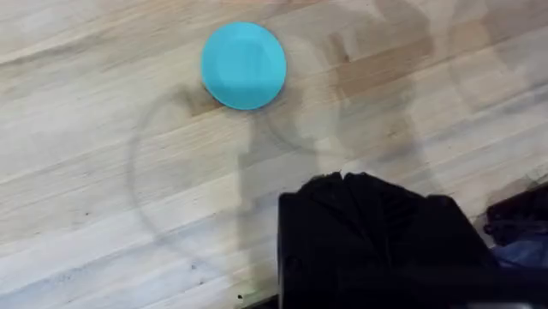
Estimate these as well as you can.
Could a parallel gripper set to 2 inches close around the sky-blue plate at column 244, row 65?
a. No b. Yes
a
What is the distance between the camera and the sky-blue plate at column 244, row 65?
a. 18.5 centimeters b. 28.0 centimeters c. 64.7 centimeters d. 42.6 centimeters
d
